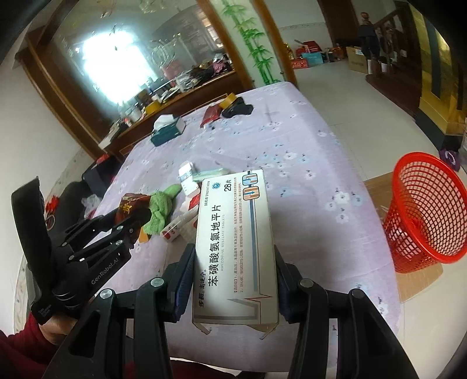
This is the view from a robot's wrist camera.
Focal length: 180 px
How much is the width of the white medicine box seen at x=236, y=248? 4.6 centimeters.
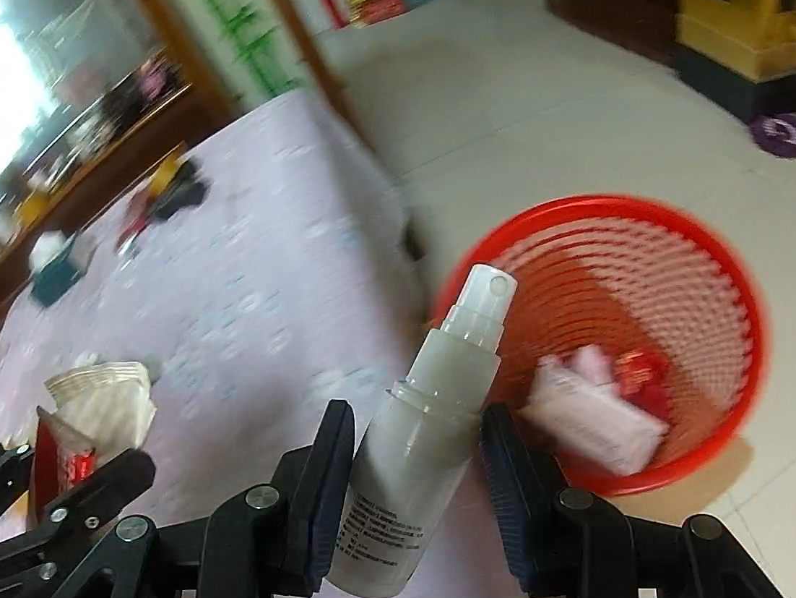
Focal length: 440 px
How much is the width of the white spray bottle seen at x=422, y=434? 2.8 centimeters.
